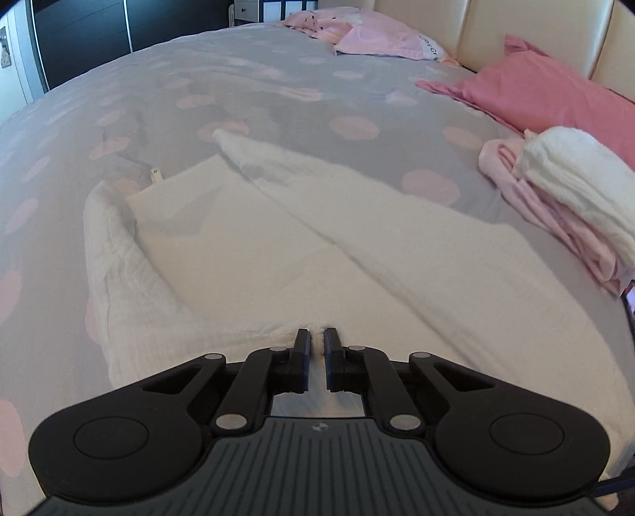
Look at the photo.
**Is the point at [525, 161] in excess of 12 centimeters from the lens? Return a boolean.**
True

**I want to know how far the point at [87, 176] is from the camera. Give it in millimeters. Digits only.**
302

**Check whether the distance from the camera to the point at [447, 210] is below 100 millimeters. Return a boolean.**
False

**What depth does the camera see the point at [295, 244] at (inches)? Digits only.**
9.9

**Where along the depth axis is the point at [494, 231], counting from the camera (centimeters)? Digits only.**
28.1

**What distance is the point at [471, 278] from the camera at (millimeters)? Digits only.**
243

